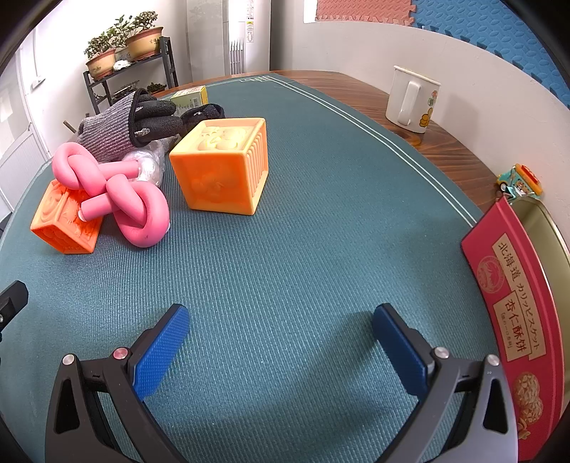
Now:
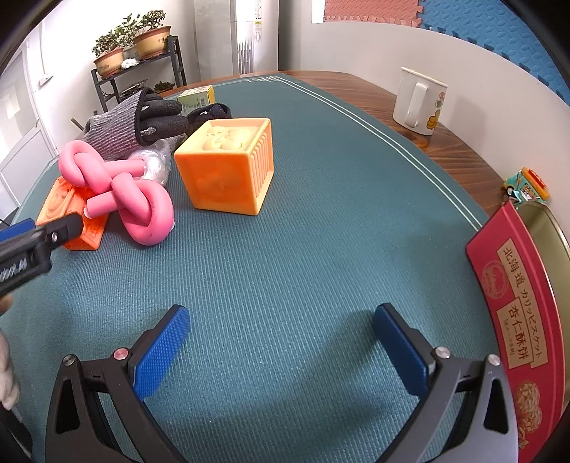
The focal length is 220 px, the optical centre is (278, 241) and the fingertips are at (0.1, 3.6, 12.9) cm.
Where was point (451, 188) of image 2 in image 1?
[445, 186]
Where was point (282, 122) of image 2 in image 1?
[276, 122]
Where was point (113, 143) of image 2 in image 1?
[107, 145]
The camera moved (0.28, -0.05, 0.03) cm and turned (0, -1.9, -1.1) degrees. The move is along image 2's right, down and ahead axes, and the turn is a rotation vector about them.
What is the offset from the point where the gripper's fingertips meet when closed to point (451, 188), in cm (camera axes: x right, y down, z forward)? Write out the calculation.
Same point in image 1: (445, 186)
Lens distortion: too large to triangulate
Estimated depth ≈ 16.3 cm
Right of the camera ≈ 17.3 cm
Down from the camera ≈ -5.3 cm
From the fingertips = (right, down, depth) − fingertips = (17.3, -5.3, 16.3) − (0.1, 3.6, 12.9) = (17.2, -8.9, 3.4) cm
Would closing now pinch that exact spot? no
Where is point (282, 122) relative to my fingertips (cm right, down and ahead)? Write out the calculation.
Same point in image 1: (276, 122)
Lens distortion: too large to triangulate
Estimated depth ≈ 23.5 cm
Right of the camera ≈ 0.5 cm
Down from the camera ≈ -14.3 cm
From the fingertips = (right, down, depth) − fingertips = (0.5, -14.3, 23.5) − (0.1, 3.6, 12.9) = (0.4, -17.9, 10.6) cm
Would closing now pinch that exact spot? no
